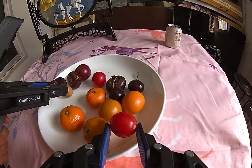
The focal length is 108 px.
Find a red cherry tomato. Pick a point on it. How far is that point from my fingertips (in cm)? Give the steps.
Where the fingertips would meet: pixel (124, 128), depth ≈ 12.9 cm
Red cherry tomato: pixel (123, 124), depth ≈ 10.7 cm
Forward = object depth − fingertip depth = 10.7 − 12.9 = -2.2 cm
Right of the fingertips ≈ -0.1 cm
Down from the fingertips ≈ -1.1 cm
Total distance = √(forward² + right² + down²) = √((-2.2)² + (-0.1)² + (-1.1)²) = 2.5 cm
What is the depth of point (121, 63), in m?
0.261
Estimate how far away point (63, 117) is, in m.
0.150
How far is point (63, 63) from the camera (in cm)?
34.7
